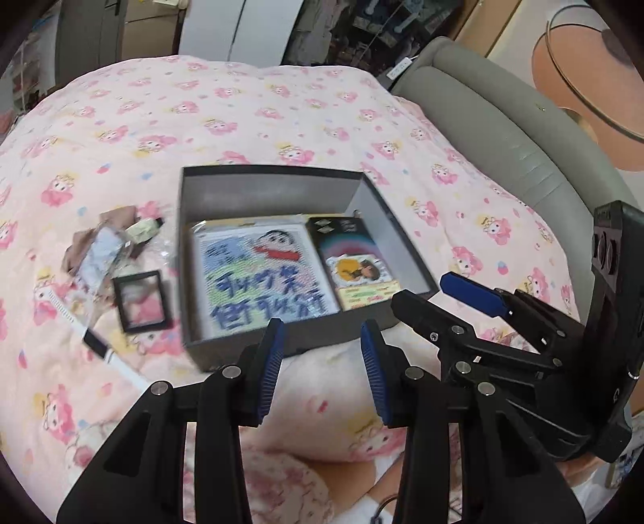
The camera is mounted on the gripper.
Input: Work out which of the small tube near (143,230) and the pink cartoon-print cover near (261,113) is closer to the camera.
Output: small tube
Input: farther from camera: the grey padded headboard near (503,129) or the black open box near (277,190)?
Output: grey padded headboard
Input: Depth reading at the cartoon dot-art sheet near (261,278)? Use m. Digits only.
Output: 0.29
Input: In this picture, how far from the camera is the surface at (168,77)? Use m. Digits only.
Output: 0.55
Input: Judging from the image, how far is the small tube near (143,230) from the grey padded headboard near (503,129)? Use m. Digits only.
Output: 1.07
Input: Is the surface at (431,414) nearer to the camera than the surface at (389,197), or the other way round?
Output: surface at (431,414)
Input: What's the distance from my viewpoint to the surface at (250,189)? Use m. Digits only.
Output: 0.34
